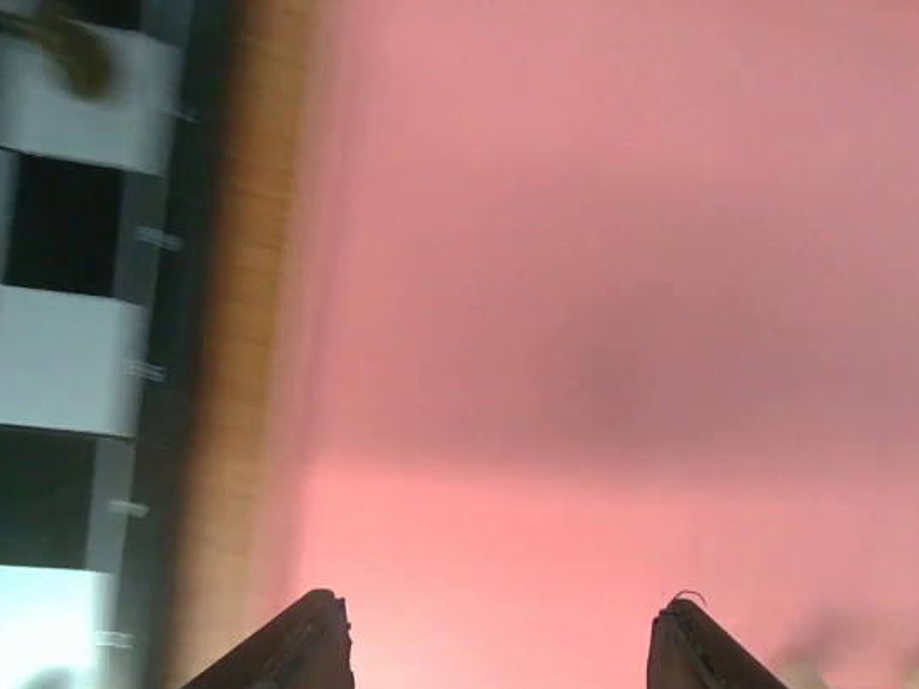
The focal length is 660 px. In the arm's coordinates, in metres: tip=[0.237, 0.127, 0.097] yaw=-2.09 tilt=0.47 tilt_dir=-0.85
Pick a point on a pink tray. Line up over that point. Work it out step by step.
Pink tray: at (661, 298)
Where the gripper would land: (456, 523)
Error right in the image ≈ 0.060 m
Error up in the image ≈ 0.064 m
Image right, in the arm's axes = (cos(yaw), sin(yaw)) = (cos(-2.09), sin(-2.09)) = (-0.496, -0.868)
Image up, in the arm's axes = (-sin(yaw), cos(yaw)) = (0.868, -0.496)
Move = error right · image right + error up · image up = 0.060 · (-0.496, -0.868) + 0.064 · (0.868, -0.496) = (0.026, -0.084) m
New position = tip + move = (0.237, 0.127) + (0.026, -0.084) = (0.263, 0.043) m
Length of the move = √(0.026² + (-0.084)²) = 0.088 m
Lined up before moving (within 0.02 m)? 0.088 ≥ 0.02, so no
